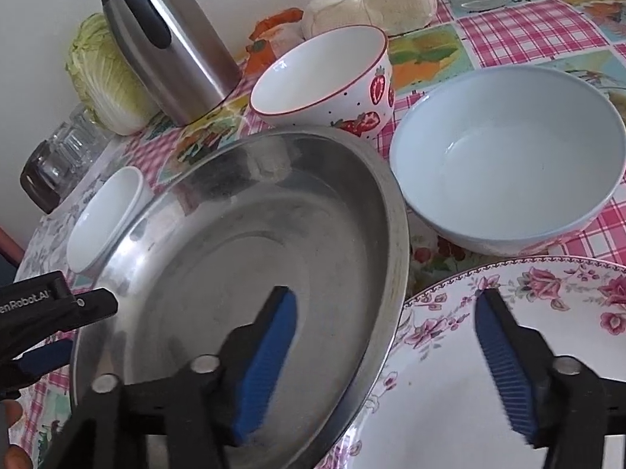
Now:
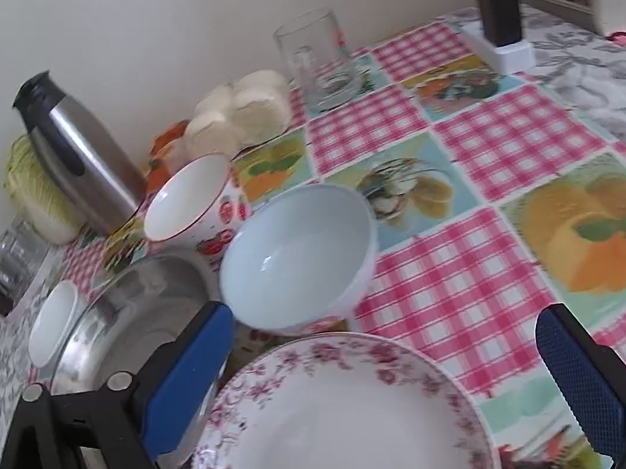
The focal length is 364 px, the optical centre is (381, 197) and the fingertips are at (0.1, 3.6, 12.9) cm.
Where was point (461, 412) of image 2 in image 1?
out of view
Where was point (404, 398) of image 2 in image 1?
out of view
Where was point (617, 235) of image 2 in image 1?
out of view
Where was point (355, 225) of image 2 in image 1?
[595, 121]
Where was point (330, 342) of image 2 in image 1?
[552, 269]
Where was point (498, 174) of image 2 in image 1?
out of view
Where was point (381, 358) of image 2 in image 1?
[615, 297]
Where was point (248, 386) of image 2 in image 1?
[412, 326]
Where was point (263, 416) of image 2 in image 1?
[423, 370]
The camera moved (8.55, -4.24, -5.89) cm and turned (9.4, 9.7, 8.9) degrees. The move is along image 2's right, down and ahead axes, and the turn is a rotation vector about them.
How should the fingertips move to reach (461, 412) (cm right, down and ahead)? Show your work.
Match in image 1: out of view, so can't triangulate
Depth by eye ≈ 15.6 cm
Right of the camera ≈ 4.0 cm
Down from the camera ≈ 10.8 cm
Offset = (right, down, depth) - fingertips = (4.0, 10.8, 15.6) - (0.1, 3.6, 12.9) = (3.9, 7.2, 2.7) cm
Is that point where the fingertips would close? no
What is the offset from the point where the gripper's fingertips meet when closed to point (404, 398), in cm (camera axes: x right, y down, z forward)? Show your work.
Match in image 1: out of view, so can't triangulate
Depth by eye ≈ 18.3 cm
Right of the camera ≈ 1.3 cm
Down from the camera ≈ 11.4 cm
Offset = (right, down, depth) - fingertips = (1.3, 11.4, 18.3) - (0.1, 3.6, 12.9) = (1.2, 7.8, 5.4) cm
Is that point where the fingertips would close? no
